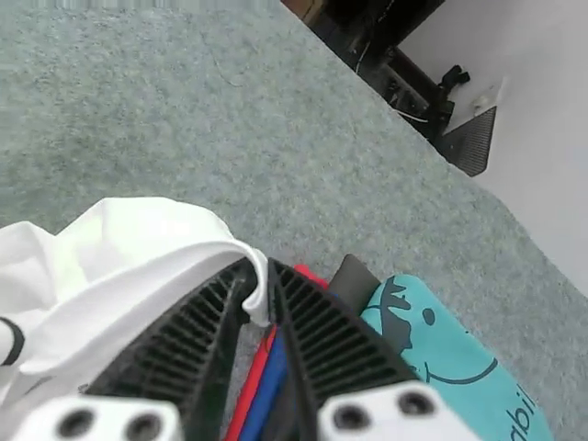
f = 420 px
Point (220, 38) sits 32.4cm from the camera.
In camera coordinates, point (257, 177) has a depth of 29.5cm.
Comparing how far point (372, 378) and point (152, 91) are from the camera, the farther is point (152, 91).
